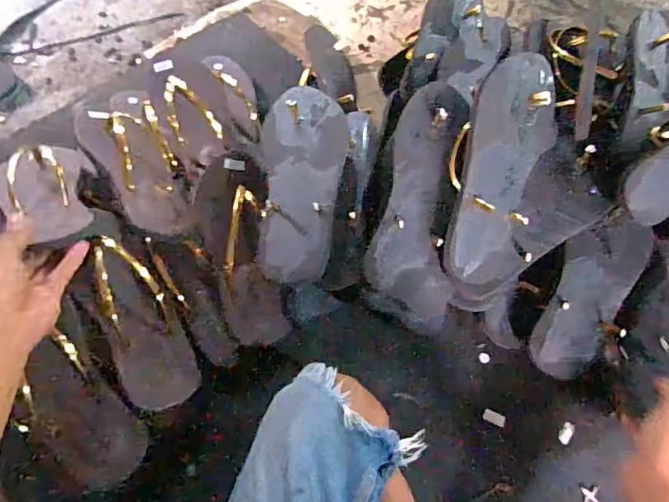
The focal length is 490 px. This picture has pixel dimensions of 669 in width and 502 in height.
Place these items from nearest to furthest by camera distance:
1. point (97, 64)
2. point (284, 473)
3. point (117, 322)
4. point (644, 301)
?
1. point (284, 473)
2. point (644, 301)
3. point (117, 322)
4. point (97, 64)

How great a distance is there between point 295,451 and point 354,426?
0.175ft

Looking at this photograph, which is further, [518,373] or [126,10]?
[126,10]

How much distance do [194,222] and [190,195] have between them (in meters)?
0.042

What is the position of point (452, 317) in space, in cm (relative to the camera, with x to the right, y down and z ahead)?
(14.7, 8.1, 59.1)

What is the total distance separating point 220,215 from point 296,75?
296 millimetres

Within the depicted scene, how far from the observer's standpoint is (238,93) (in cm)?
72.9

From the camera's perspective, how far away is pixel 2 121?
82.0 centimetres

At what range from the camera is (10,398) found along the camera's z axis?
1.353 feet

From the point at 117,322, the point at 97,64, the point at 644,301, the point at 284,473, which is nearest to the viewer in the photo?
the point at 284,473

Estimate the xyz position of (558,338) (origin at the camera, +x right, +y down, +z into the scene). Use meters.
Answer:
(0.263, 0.103, 0.550)

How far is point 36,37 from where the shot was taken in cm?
89.5

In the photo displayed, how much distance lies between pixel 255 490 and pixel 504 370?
306mm

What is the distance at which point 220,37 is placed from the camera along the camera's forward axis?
849 mm

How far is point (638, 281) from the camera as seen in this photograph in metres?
0.509

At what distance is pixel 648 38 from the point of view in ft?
1.853

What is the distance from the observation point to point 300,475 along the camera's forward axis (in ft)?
1.385

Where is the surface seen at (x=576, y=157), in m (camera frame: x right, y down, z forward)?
(0.284, -0.109, 0.541)

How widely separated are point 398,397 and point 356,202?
240mm

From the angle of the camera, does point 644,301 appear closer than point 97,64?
Yes

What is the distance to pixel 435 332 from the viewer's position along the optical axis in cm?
59.7

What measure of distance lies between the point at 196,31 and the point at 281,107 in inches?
14.14
